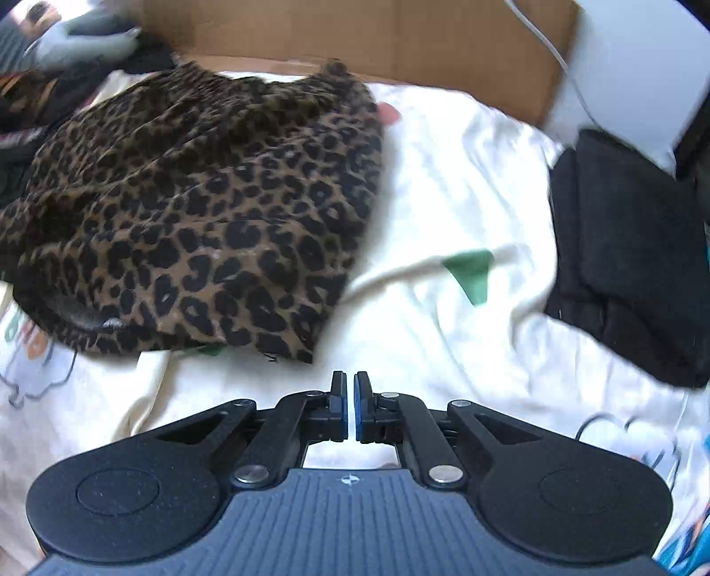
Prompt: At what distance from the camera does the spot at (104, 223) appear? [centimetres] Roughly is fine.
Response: around 25 centimetres

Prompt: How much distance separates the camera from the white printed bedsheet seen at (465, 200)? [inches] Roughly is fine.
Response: around 11 inches

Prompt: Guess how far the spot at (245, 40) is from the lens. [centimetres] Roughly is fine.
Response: around 46 centimetres

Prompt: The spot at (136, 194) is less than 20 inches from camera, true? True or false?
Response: true

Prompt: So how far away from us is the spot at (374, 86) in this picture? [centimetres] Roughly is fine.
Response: around 37 centimetres

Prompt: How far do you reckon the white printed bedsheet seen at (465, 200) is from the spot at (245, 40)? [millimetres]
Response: around 549 millimetres

